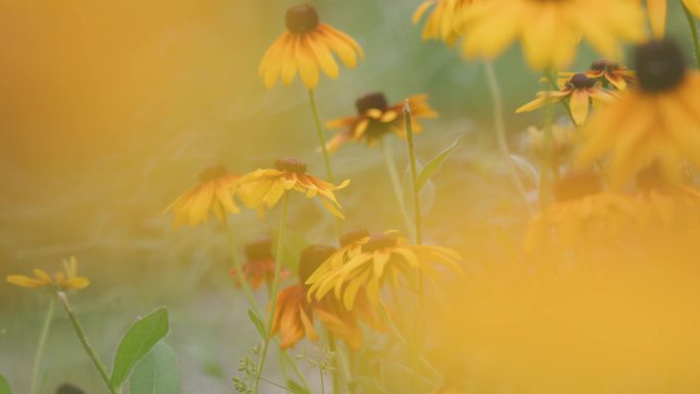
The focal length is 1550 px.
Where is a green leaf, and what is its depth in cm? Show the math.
Pixel: (138, 344)
Edge pixels: (110, 382), (165, 309)
Apparent span = sqrt((165 - 110)**2 + (382 - 309)**2) = 91 px
Physical span ~ 4.2 cm
Distance = focal length * physical span / apparent span = 1550 * 4.2 / 91 = 71.5 cm
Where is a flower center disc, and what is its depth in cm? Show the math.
Pixel: (659, 66)
Edge pixels: (659, 41), (660, 91)
Apparent span = sqrt((660 - 659)**2 + (91 - 41)**2) = 50 px
Physical span ~ 1.8 cm
Distance = focal length * physical span / apparent span = 1550 * 1.8 / 50 = 55.8 cm
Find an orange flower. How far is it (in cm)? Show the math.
Pixel: (378, 120)
Edge pixels: (326, 142), (429, 105)
Apparent span = sqrt((429 - 326)**2 + (142 - 105)**2) = 109 px
Physical span ~ 6.8 cm
Distance = focal length * physical span / apparent span = 1550 * 6.8 / 109 = 96.7 cm
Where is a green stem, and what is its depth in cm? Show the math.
Pixel: (502, 131)
Edge pixels: (485, 61), (530, 212)
Apparent span = sqrt((530 - 485)**2 + (212 - 61)**2) = 158 px
Physical span ~ 10.6 cm
Distance = focal length * physical span / apparent span = 1550 * 10.6 / 158 = 104.0 cm
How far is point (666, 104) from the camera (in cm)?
54.6
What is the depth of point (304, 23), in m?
0.842
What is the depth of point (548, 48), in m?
0.525
